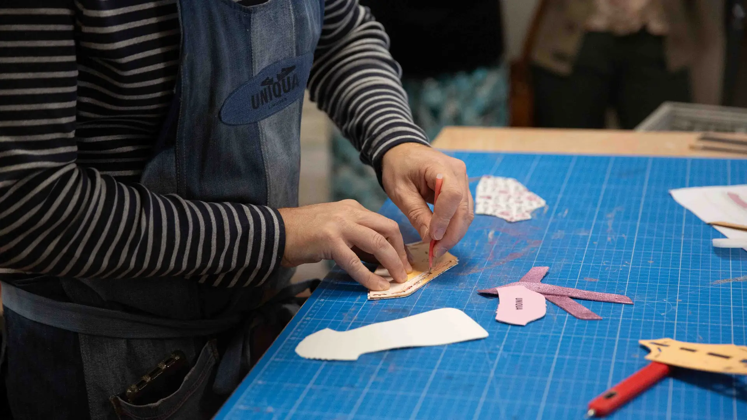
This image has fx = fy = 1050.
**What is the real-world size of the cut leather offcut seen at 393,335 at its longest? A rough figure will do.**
Roughly 0.17 m

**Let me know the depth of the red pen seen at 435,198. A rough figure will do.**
Roughly 1.14 m

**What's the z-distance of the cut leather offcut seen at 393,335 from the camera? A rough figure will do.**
Roughly 1.00 m

